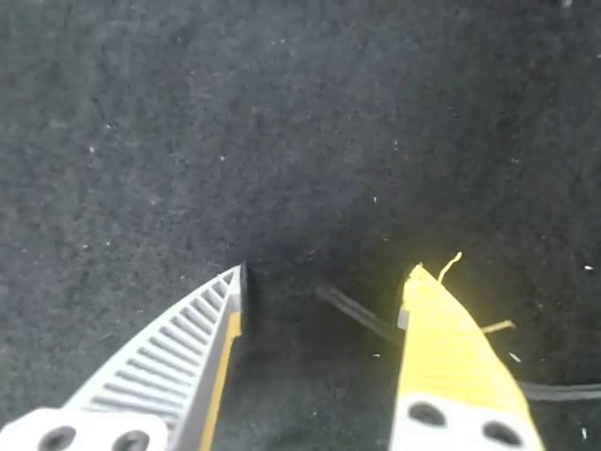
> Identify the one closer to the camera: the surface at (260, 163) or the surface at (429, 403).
The surface at (429, 403)
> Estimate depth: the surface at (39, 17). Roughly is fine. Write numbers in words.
Ten centimetres
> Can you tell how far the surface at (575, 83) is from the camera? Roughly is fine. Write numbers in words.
Eleven centimetres
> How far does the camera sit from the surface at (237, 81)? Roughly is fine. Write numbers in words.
Eleven centimetres
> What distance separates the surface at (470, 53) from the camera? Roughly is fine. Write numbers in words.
Eleven centimetres
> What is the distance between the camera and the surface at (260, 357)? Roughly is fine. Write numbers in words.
Thirteen centimetres
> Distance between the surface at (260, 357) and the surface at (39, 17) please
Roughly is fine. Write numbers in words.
Eleven centimetres
